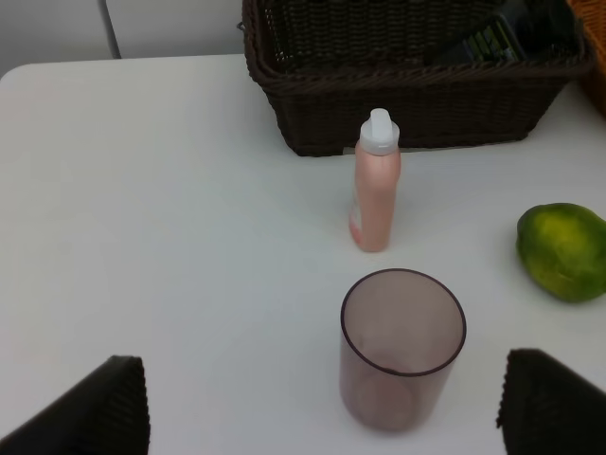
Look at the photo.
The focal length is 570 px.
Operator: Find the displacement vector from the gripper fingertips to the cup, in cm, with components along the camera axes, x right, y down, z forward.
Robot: (5.8, 2.8, 24.6)
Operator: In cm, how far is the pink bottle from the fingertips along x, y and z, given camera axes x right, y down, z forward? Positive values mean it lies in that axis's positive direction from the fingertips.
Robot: (4.6, -8.6, 28.3)
